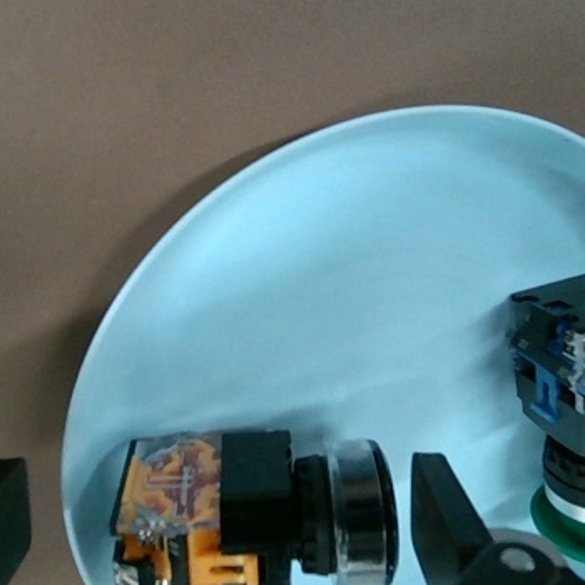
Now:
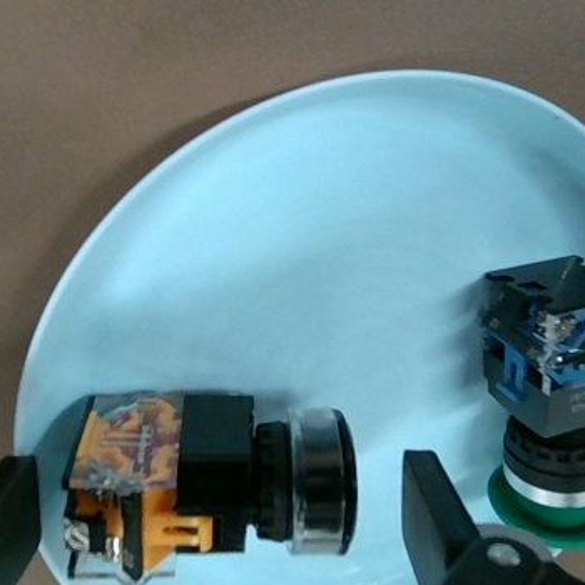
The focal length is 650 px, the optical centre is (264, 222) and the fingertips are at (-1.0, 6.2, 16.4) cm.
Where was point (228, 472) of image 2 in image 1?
[269, 508]
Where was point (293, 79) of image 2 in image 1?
[307, 123]
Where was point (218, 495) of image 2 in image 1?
[261, 532]
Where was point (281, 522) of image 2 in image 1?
[325, 556]
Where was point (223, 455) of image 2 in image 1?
[263, 492]
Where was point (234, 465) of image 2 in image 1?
[275, 501]
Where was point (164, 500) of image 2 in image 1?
[209, 540]
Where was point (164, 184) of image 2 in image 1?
[190, 233]
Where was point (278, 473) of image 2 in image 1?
[318, 507]
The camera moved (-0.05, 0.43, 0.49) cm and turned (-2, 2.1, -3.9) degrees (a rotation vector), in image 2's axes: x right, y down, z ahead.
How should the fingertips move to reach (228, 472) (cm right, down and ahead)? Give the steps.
In image 1: (269, 508)
Lens distortion: small
With the camera's turn undone = (269, 508) rotated by (2, -2.1, 3.9) degrees = (227, 480)
Disparity in y = 480 - 472 = 8 px, too small to triangulate
Estimated depth ≈ 14.7 cm
Right of the camera = (x - centre x) * depth / focal length = (228 - 264) * 14.7 / 650 = -0.8 cm
Down from the camera = (y - centre y) * depth / focal length = (472 - 222) * 14.7 / 650 = 5.7 cm
Offset = (right, down, depth) - fingertips = (-0.8, 5.7, 14.7) - (-1.0, 6.2, 16.4) = (0.2, -0.5, -1.7) cm
Between the fingers? yes
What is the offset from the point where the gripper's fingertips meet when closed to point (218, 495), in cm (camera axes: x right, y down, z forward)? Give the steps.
In image 1: (261, 532)
Lens distortion: small
With the camera's turn undone = (261, 532) rotated by (2, -2.1, 3.9) degrees = (217, 503)
Disparity in y = 503 - 495 = 8 px, too small to triangulate
Estimated depth ≈ 14.5 cm
Right of the camera = (x - centre x) * depth / focal length = (218 - 264) * 14.5 / 650 = -1.0 cm
Down from the camera = (y - centre y) * depth / focal length = (495 - 222) * 14.5 / 650 = 6.1 cm
Offset = (right, down, depth) - fingertips = (-1.0, 6.1, 14.5) - (-1.0, 6.2, 16.4) = (0.0, -0.1, -1.9) cm
Between the fingers? yes
